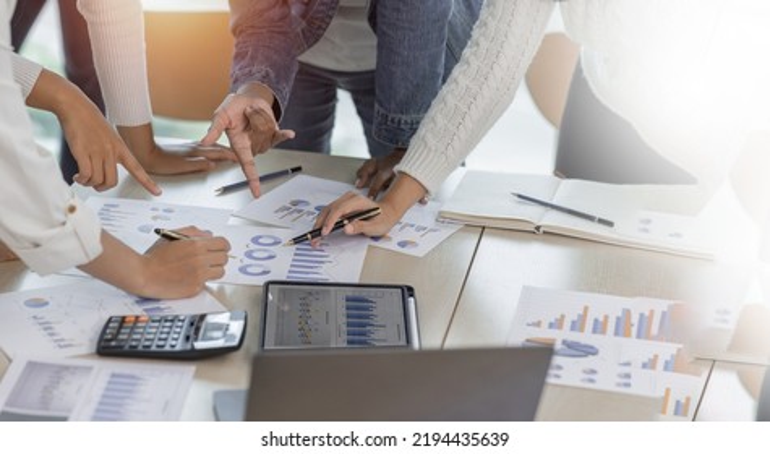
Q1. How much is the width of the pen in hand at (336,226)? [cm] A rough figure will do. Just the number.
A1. 1

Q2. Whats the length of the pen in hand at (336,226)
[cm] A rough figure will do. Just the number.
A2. 14

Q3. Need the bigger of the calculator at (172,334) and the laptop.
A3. laptop

